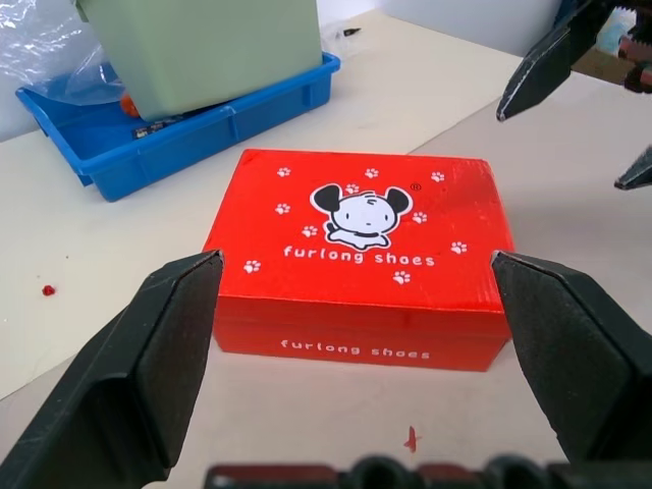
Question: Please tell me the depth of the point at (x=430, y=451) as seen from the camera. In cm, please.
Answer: 25.2 cm.

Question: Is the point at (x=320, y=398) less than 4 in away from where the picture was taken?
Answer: No.

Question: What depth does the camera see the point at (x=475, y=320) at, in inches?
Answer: 9.5 in.

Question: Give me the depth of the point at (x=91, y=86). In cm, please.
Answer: 49.2 cm.

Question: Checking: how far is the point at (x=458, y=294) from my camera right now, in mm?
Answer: 241 mm.

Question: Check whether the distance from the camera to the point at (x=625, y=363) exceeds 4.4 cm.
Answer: Yes.

